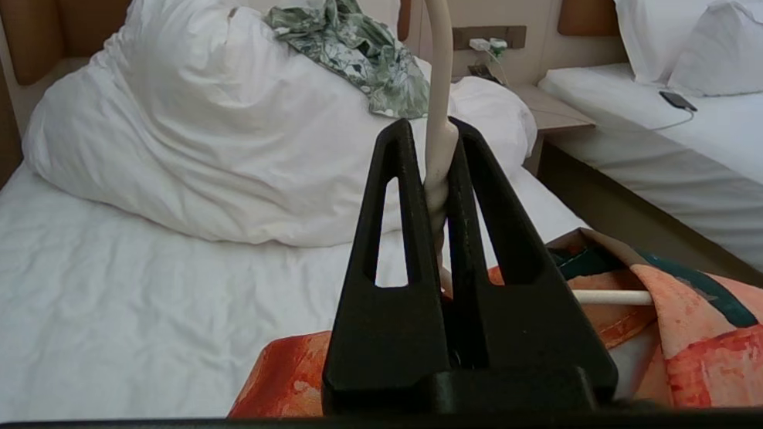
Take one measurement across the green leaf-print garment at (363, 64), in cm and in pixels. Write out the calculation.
Actual size ≈ 32.0 cm
Opposite edges: (306, 5), (414, 118)
Size in the image = √((414 − 306)² + (118 − 5)²) = 156 px
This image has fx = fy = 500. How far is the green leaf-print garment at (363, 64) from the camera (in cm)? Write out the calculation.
Distance from the camera = focal length × actual size ÷ size in the image = 500 × 32.0 ÷ 156 = 102.6 cm
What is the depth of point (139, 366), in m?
0.67
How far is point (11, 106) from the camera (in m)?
1.22
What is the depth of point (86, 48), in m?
1.44
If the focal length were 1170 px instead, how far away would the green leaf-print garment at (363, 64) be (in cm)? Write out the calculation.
Distance from the camera = focal length × actual size ÷ size in the image = 1170 × 32.0 ÷ 156 = 240.0 cm
